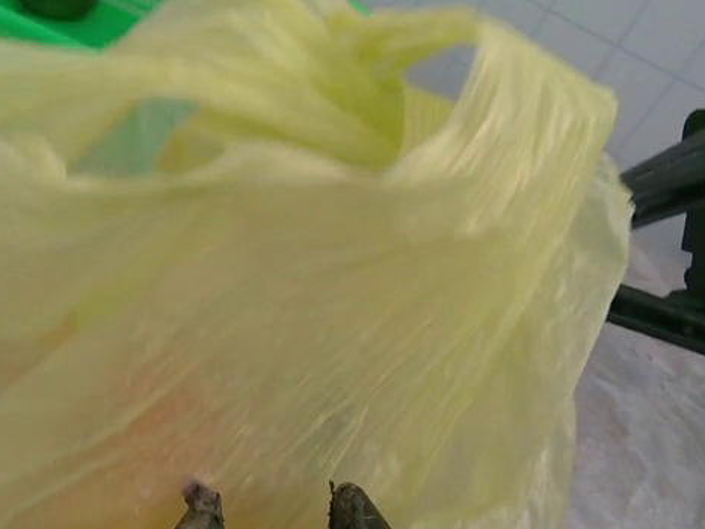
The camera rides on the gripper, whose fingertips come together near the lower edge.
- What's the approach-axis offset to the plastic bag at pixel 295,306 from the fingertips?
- 0.035 m from the fingertips.
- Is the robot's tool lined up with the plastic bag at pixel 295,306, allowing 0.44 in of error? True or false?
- False
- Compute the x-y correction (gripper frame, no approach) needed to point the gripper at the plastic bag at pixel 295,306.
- Move 0.003 m right and 0.022 m up.
